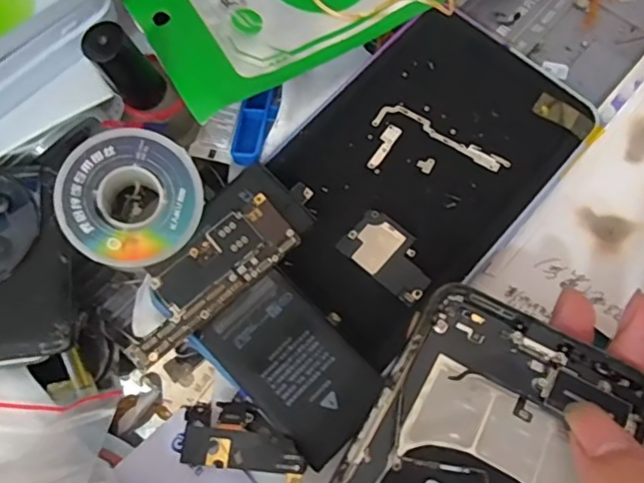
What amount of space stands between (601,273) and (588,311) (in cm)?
4.6

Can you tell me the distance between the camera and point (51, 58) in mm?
225

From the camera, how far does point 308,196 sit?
24.8 cm

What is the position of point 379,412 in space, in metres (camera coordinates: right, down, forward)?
(0.018, 0.053, 0.177)

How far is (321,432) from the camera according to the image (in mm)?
207

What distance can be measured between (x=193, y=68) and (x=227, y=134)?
3.2cm

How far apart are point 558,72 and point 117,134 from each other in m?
0.208

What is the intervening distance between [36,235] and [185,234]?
5.4 cm

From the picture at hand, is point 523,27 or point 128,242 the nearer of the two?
point 128,242

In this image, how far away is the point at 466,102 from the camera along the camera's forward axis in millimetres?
259

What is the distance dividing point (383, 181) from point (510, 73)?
0.249 ft

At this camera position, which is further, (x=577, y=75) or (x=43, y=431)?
(x=577, y=75)

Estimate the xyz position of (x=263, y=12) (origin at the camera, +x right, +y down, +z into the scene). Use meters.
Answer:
(-0.027, -0.103, 0.256)

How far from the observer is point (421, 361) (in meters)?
0.189

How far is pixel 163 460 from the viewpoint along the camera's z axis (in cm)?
21.8

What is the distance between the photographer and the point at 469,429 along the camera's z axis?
6.99 inches

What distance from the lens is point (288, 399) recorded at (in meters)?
0.211

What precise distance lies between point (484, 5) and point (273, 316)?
19.5 centimetres

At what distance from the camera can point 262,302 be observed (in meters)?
0.223

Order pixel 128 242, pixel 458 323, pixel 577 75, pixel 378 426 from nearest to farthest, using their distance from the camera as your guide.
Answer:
pixel 378 426 → pixel 458 323 → pixel 128 242 → pixel 577 75

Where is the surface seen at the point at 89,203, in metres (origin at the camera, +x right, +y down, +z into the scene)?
(-0.089, -0.015, 0.220)

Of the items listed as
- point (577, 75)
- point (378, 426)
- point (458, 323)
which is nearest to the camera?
point (378, 426)

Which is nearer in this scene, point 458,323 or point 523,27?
point 458,323
